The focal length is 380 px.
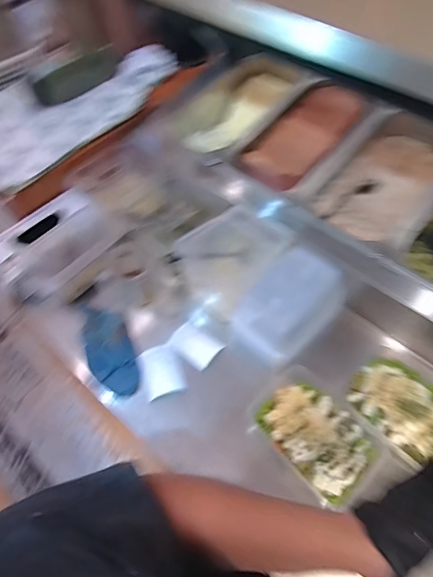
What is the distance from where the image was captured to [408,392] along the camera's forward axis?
0.525 metres

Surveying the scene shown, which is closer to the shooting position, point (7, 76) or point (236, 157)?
point (236, 157)

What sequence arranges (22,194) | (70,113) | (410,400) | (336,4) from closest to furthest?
1. (410,400)
2. (22,194)
3. (70,113)
4. (336,4)

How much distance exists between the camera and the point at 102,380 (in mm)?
595

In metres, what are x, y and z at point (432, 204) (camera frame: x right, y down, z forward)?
(0.344, -0.133, 0.607)

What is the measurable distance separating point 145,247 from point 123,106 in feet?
1.199

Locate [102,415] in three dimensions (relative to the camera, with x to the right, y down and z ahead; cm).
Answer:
(-39.9, 44.5, 133.2)

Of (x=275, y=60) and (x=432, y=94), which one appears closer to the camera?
(x=432, y=94)

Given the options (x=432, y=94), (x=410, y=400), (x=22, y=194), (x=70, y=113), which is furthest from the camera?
(x=70, y=113)

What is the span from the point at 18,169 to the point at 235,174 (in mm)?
417

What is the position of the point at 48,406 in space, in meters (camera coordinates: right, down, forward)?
(-0.589, 0.412, 1.332)

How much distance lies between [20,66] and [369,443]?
1012mm

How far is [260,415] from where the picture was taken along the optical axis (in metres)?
0.537

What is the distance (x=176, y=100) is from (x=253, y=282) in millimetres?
472

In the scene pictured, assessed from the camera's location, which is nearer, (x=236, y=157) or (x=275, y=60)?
(x=236, y=157)

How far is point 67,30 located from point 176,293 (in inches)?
26.42

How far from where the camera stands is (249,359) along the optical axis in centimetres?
60.4

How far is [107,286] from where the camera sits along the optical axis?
70.4 centimetres

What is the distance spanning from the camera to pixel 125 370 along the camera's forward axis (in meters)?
0.603

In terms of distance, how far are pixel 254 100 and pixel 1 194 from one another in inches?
21.86

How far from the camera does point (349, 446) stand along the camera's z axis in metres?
0.497

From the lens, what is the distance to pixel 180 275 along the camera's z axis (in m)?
0.695

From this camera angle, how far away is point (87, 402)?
134.7 cm
